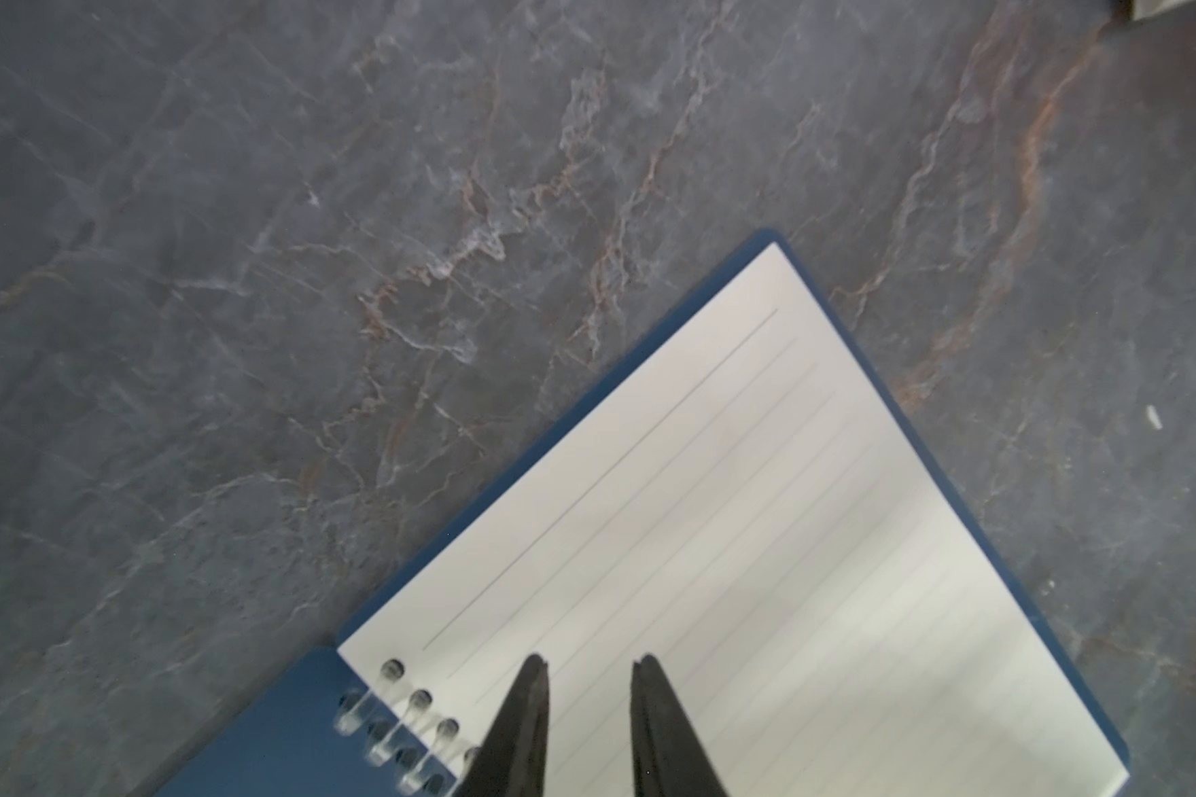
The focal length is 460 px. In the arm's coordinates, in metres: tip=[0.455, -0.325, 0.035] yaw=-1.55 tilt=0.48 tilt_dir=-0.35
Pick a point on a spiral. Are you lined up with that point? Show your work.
Spiral: pixel (403, 713)
Spot straight below the gripper: (575, 615)
Gap right in the picture ≈ -0.042 m
Gap up in the picture ≈ -0.020 m
Picture right, in the arm's axes = (cos(yaw), sin(yaw)) = (cos(-1.55), sin(-1.55)) = (0.021, -1.000)
Picture up, in the arm's axes = (-sin(yaw), cos(yaw)) = (1.000, 0.021)
Move = gap right * picture right + gap up * picture up = -0.042 * (0.021, -1.000) + (-0.020) * (1.000, 0.021) = (-0.021, 0.042) m
New position = tip + move = (0.455, -0.325) + (-0.021, 0.042) = (0.434, -0.283) m
Length of the move = sqrt((-0.021)^2 + 0.042^2) = 0.047 m
Lined up (within 0.02 m)? 0.047 >= 0.02, so no
